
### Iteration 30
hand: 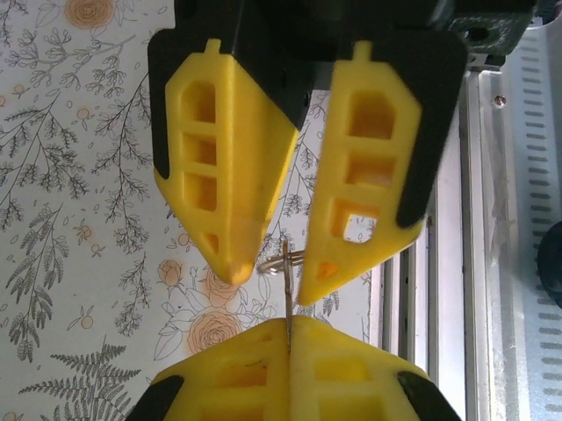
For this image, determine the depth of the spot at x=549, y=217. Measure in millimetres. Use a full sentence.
The image puts the spot at x=549, y=217 at a depth of 283 mm.
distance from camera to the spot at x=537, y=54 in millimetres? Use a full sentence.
The range from the camera to the spot at x=537, y=54 is 316 mm.
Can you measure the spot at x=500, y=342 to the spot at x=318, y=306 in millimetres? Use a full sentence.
From the spot at x=500, y=342 to the spot at x=318, y=306 it is 144 mm.

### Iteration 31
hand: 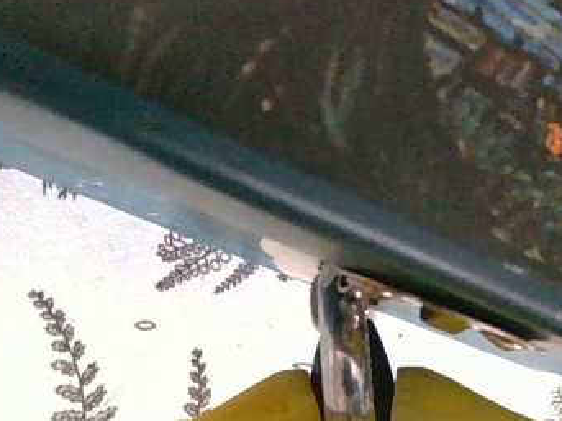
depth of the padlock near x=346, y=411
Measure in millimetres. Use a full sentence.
Judging by eye, the padlock near x=346, y=411 is 73 mm from the camera.
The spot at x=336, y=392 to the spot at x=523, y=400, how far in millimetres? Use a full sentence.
The spot at x=336, y=392 and the spot at x=523, y=400 sit about 87 mm from each other.
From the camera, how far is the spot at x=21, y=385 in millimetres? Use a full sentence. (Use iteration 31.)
From the lens, the spot at x=21, y=385 is about 106 mm away.
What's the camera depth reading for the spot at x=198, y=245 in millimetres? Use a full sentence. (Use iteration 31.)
In camera coordinates, the spot at x=198, y=245 has a depth of 117 mm.
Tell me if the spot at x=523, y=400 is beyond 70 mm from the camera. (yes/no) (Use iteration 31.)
yes
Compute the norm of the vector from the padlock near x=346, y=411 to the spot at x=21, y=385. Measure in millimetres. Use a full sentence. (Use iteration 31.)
A straight line from the padlock near x=346, y=411 to the spot at x=21, y=385 would be 58 mm long.
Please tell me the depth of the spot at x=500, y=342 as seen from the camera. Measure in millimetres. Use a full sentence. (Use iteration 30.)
The scene depth at the spot at x=500, y=342 is 259 mm.
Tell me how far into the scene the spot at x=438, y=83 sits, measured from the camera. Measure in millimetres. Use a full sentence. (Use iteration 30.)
The distance between the camera and the spot at x=438, y=83 comes out to 67 mm.
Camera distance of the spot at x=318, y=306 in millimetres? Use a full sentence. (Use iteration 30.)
The distance between the camera and the spot at x=318, y=306 comes out to 253 mm.
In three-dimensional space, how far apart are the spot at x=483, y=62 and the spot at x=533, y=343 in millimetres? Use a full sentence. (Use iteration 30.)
A string stretched from the spot at x=483, y=62 to the spot at x=533, y=343 would measure 238 mm.
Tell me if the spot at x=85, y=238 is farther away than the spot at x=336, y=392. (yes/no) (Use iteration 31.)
yes
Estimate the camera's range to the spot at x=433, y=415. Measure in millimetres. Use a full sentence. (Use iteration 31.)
Relative to the camera, the spot at x=433, y=415 sits at a depth of 77 mm.
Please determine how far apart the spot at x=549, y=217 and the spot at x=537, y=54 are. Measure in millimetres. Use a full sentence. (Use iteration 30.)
The Euclidean distance from the spot at x=549, y=217 to the spot at x=537, y=54 measures 157 mm.
